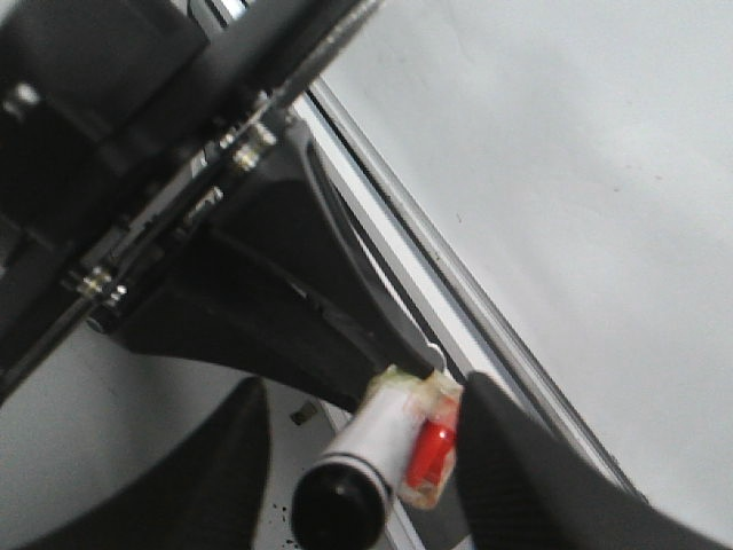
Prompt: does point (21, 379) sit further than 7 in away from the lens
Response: No

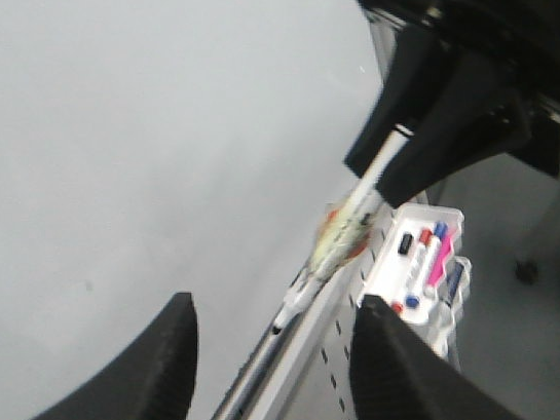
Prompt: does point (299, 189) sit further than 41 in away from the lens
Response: No

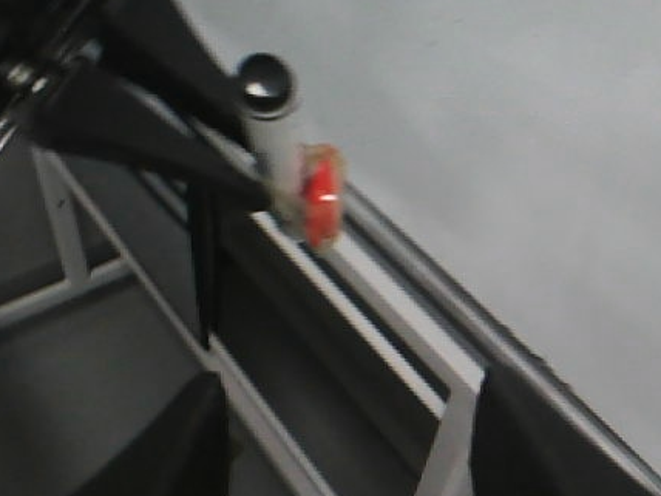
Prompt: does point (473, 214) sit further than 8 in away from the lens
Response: Yes

